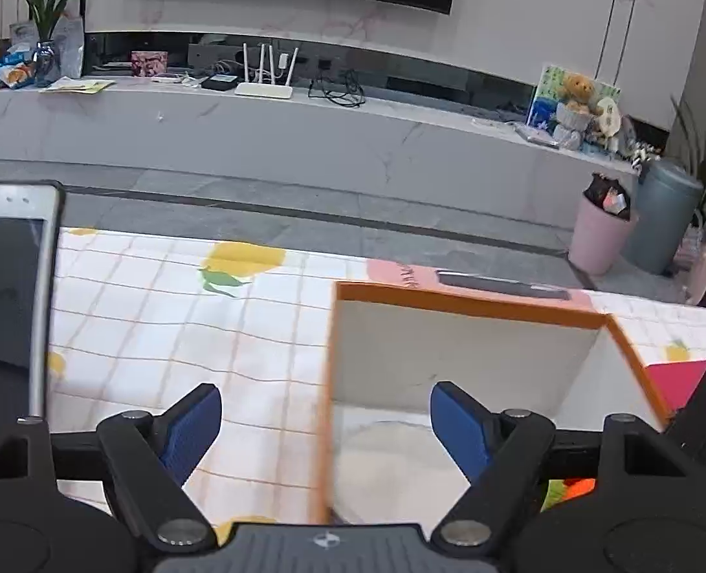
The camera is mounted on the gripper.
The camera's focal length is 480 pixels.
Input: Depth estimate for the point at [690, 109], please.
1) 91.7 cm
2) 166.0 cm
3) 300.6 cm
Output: 2) 166.0 cm
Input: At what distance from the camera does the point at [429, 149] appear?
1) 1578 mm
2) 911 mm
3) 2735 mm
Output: 1) 1578 mm
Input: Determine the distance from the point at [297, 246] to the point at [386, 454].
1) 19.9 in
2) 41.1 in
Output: 2) 41.1 in
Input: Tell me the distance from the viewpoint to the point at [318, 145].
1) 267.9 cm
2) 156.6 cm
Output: 2) 156.6 cm
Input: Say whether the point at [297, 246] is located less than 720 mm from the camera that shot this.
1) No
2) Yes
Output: 1) No
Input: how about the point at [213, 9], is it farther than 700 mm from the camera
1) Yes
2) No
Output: 1) Yes
